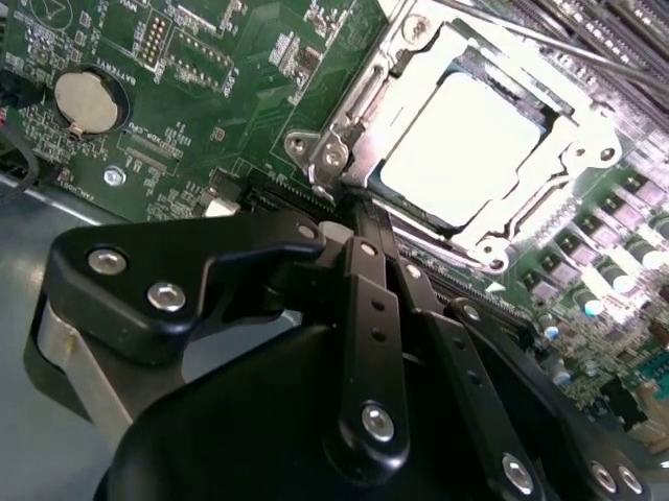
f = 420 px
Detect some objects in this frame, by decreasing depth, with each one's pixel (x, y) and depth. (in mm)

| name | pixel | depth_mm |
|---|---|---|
| silver cylindrical capacitor | [557, 371] | 197 |
| silver cylindrical capacitor | [547, 323] | 182 |
| silver cylindrical capacitor | [592, 306] | 173 |
| silver cylindrical capacitor | [622, 283] | 166 |
| silver cylindrical capacitor | [648, 256] | 159 |
| silver screw | [113, 175] | 154 |
| silver screw | [335, 154] | 143 |
| green motherboard | [211, 89] | 137 |
| silver screw | [415, 28] | 122 |
| silver screw | [629, 479] | 82 |
| silver screw | [601, 475] | 79 |
| silver screw | [106, 262] | 74 |
| silver screw | [167, 296] | 74 |
| silver screw | [514, 471] | 66 |
| silver screw | [379, 425] | 64 |

